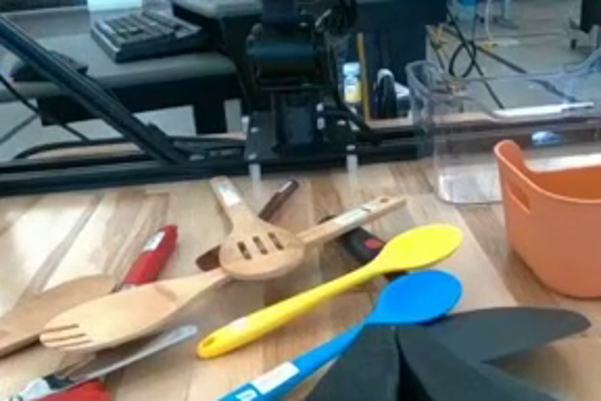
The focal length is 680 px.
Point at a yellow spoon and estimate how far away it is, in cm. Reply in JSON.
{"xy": [424, 245], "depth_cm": 48.4}
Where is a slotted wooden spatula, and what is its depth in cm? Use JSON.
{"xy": [261, 251], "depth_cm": 49.2}
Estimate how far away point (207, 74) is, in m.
1.048
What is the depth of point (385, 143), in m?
0.791
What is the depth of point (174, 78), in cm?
103.4
